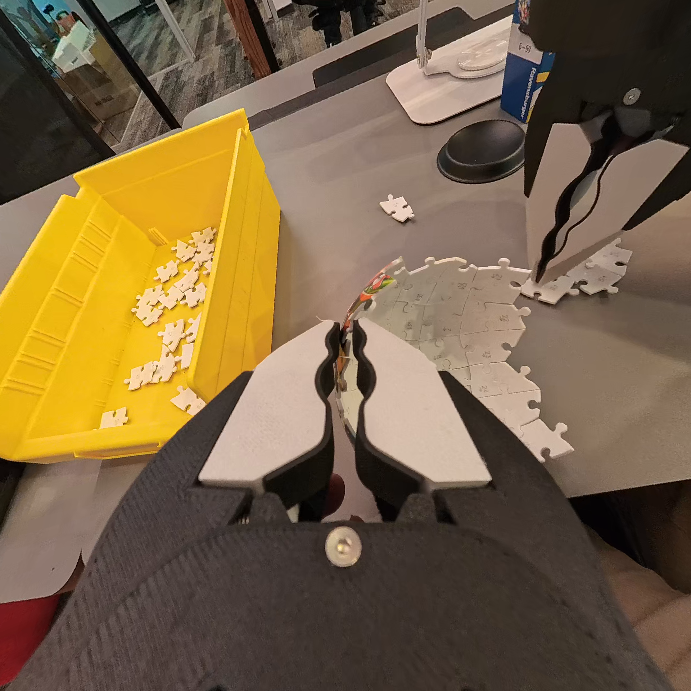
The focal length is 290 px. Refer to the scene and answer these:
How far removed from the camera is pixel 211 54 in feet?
9.481

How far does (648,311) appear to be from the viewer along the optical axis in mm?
198

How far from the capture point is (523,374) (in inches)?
7.04

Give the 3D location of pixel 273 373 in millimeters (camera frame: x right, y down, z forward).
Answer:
(-23, 9, 93)

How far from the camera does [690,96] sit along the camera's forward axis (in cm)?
12.1

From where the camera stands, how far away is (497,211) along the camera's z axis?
0.270 meters

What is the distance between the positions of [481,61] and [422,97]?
7.8 cm

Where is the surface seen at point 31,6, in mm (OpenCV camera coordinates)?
(-3118, -3369, 2879)

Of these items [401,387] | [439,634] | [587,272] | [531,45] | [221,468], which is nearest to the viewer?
[439,634]

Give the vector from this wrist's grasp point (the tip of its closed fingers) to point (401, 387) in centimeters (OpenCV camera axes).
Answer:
(1.7, 2.3, -5.5)

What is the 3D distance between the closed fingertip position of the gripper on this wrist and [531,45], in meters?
0.336

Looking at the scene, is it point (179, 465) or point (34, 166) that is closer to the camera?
point (179, 465)

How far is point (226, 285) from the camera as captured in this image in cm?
19.7

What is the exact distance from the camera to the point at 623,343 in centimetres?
19.4

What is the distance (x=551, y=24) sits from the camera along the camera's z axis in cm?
8.5

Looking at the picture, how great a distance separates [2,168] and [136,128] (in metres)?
2.461

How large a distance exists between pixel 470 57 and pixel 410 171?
0.198 meters

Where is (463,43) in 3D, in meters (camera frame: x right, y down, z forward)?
(0.165, -0.421, 0.403)

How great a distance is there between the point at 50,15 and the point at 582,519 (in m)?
5.376

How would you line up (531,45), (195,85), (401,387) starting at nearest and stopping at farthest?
(401,387) → (531,45) → (195,85)

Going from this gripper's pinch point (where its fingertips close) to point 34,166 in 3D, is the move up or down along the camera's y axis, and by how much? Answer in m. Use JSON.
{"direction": "up", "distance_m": 0.500}

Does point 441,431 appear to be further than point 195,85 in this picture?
No

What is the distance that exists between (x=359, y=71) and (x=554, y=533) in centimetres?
62.6

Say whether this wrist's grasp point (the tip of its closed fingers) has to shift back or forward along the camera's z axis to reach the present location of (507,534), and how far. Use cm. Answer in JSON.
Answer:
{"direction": "back", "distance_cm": 8.9}

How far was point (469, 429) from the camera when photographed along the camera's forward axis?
0.074 metres

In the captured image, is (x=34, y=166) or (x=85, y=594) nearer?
(x=85, y=594)

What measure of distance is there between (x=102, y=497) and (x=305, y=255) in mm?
289
